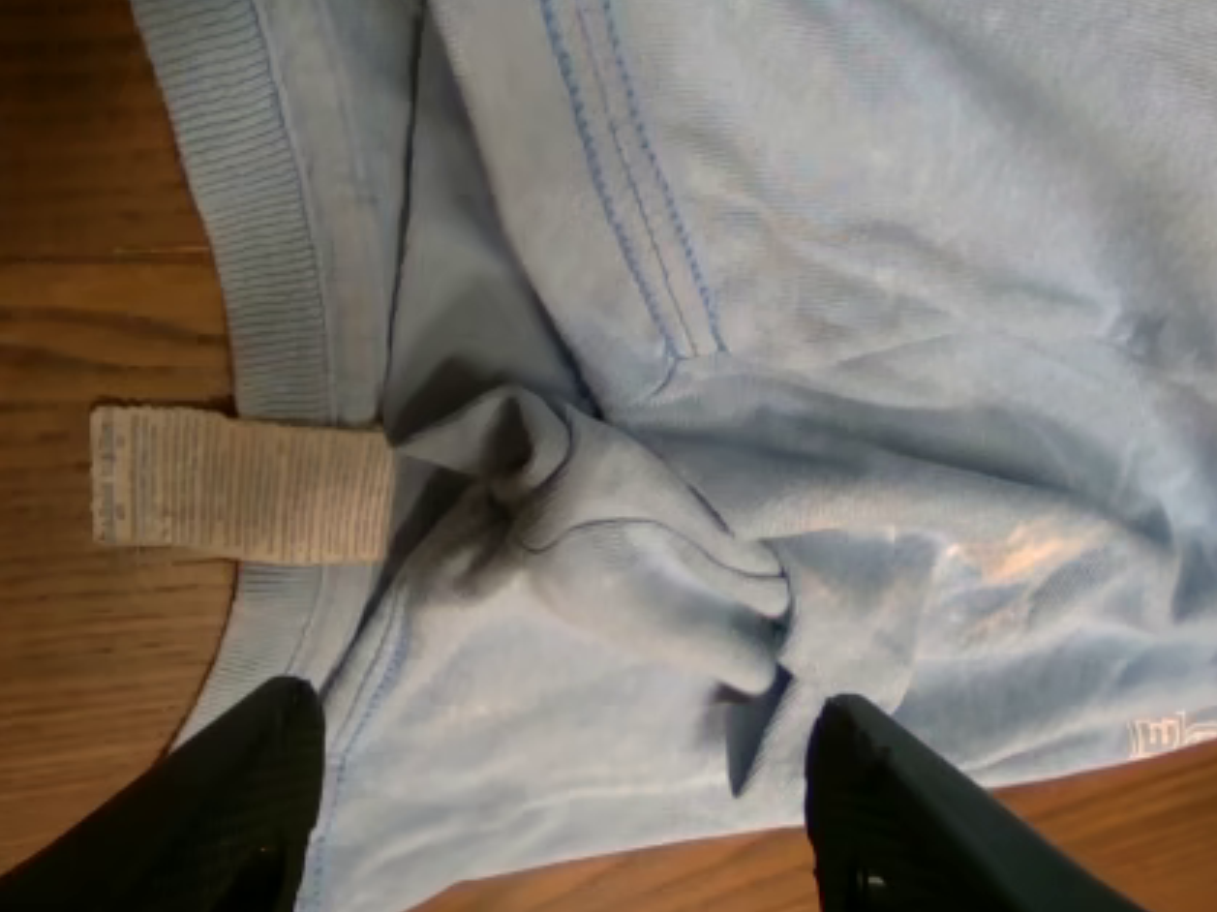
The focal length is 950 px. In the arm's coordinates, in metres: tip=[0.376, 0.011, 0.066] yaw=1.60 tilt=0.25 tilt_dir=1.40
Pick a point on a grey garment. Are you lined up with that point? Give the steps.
Grey garment: at (913, 329)
Where the gripper would land: (468, 415)
Gap right in the picture ≈ 0.086 m
Gap up in the picture ≈ 0.000 m
Picture right, in the arm's axes = (cos(yaw), sin(yaw)) = (cos(1.60), sin(1.60)) = (-0.029, 1.000)
Picture up, in the arm's axes = (-sin(yaw), cos(yaw)) = (-1.000, -0.029)
Move = gap right × picture right + gap up × picture up = 0.086 × (-0.029, 1.000) + 0.000 × (-1.000, -0.029) = (-0.002, 0.086) m
Goal = tip + move = (0.376, 0.011) + (-0.002, 0.086) = (0.374, 0.097) m
Length of the move = √((-0.002)² + 0.086²) = 0.086 m
Lined up (within 0.02 m)? 0.086 ≥ 0.02, so no
